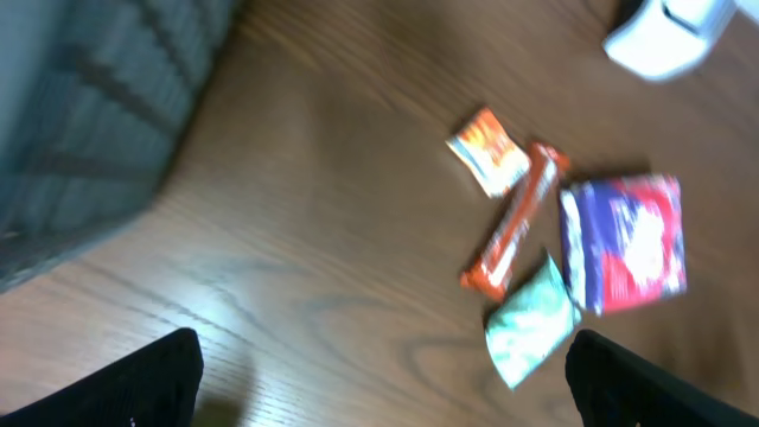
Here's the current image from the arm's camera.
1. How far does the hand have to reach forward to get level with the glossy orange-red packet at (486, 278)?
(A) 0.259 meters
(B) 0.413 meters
A
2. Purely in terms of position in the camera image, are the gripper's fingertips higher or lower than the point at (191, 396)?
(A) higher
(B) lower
A
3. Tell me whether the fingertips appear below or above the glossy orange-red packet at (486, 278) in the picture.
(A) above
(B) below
B
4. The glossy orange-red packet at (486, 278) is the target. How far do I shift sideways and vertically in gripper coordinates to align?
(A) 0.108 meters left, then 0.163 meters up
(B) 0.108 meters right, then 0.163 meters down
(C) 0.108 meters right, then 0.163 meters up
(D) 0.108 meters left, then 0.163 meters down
B
